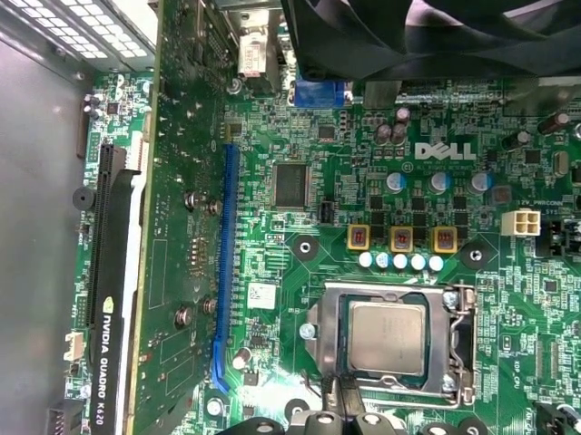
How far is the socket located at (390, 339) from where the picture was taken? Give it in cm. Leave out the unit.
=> 15.6
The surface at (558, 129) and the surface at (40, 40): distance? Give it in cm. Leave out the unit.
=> 23.1
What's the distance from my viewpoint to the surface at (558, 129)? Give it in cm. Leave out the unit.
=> 15.3
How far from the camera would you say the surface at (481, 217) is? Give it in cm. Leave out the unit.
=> 15.9
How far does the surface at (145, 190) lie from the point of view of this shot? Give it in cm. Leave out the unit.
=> 10.2
